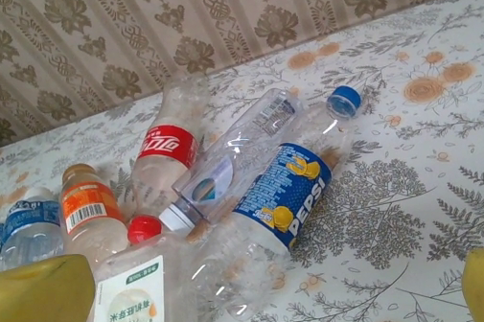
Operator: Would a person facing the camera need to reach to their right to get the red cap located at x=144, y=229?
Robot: yes
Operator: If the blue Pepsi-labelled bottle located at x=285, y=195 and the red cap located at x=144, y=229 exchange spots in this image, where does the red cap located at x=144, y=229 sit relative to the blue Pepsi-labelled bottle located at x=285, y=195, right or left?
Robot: right
